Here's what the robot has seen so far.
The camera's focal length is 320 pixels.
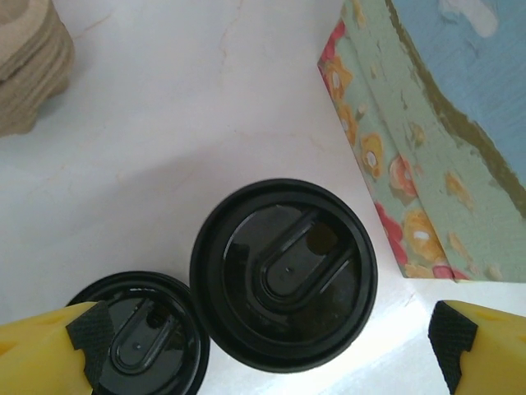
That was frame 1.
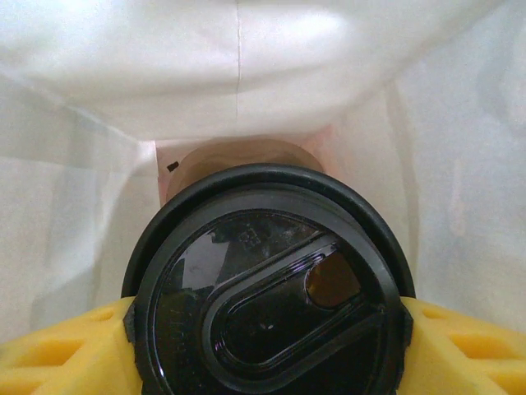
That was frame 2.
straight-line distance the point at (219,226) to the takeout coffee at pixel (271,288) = 2.1 centimetres
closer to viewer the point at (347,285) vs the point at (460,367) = the point at (460,367)
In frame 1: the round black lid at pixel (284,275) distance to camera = 14.0 centimetres
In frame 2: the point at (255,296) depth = 8.4 centimetres
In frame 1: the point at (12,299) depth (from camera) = 22.9 centimetres
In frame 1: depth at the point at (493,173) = 14.9 centimetres
